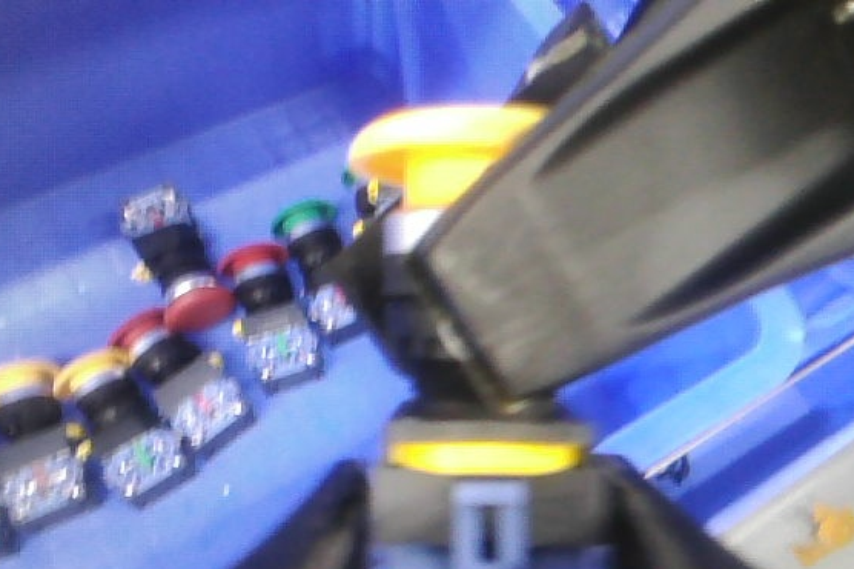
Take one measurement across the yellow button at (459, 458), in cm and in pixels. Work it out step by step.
Real span: about 2.6 cm
Edge pixels: (387, 458), (582, 458)
Span in pixels = 582 - 387 = 195 px
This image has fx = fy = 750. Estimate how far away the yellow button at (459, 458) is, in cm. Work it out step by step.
Distance = focal length * real span / span in pixels = 750 * 2.6 / 195 = 10.0 cm
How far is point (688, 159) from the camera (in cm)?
8.9
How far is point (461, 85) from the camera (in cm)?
40.8
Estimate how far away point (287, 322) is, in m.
0.401
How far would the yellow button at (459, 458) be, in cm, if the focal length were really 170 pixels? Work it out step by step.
Distance = focal length * real span / span in pixels = 170 * 2.6 / 195 = 2.3 cm
